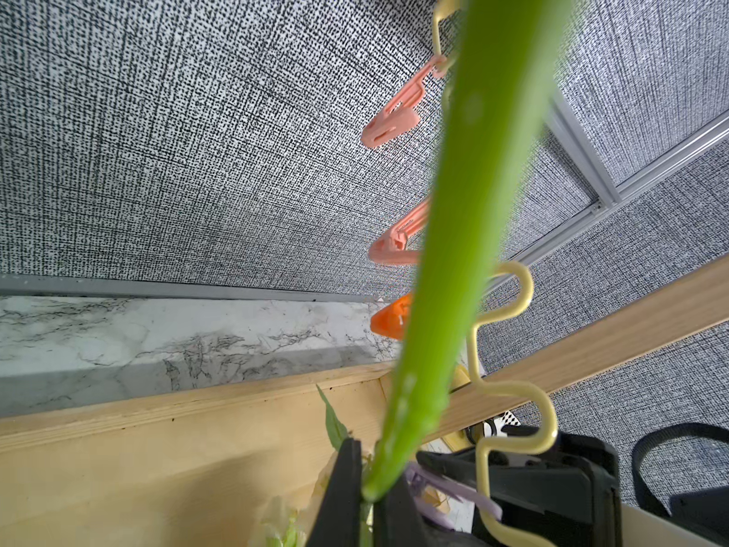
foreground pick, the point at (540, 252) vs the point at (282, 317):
the point at (282, 317)
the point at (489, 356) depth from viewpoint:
92 centimeters
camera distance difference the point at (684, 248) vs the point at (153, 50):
41 centimeters
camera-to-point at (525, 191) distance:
62 centimeters
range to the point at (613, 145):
58 centimeters
